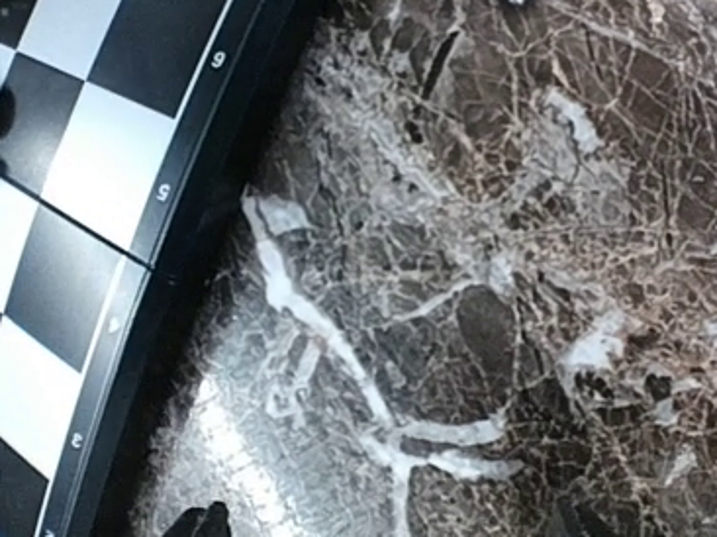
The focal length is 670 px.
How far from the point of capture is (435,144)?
0.463 ft

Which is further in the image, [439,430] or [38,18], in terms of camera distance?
[38,18]

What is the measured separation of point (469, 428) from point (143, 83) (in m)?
0.106

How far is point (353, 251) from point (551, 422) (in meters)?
0.056

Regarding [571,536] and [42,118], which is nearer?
[571,536]

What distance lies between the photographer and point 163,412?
0.163 metres

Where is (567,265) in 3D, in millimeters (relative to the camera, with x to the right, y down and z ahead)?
(42, 0, 132)

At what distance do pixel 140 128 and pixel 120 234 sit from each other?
2.5 centimetres

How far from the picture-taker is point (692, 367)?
4.83 inches

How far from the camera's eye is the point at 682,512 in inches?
4.81

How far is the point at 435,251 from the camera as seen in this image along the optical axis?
14.1 cm

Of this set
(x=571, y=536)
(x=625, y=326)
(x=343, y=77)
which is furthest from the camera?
(x=343, y=77)

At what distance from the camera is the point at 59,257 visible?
154 millimetres

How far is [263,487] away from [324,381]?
0.031 m

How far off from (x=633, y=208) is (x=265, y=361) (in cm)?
8.8

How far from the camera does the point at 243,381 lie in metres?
0.155

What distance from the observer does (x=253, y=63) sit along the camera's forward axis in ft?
0.457

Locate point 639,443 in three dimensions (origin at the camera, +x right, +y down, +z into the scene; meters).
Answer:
(0.057, 0.037, 0.126)

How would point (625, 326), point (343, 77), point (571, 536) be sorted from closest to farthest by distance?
point (571, 536) → point (625, 326) → point (343, 77)

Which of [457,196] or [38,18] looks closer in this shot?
[457,196]

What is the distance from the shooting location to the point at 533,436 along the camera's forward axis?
0.437 feet

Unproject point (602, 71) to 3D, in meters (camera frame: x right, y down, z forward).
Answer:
(0.051, -0.040, 0.129)

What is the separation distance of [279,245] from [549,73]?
0.071m
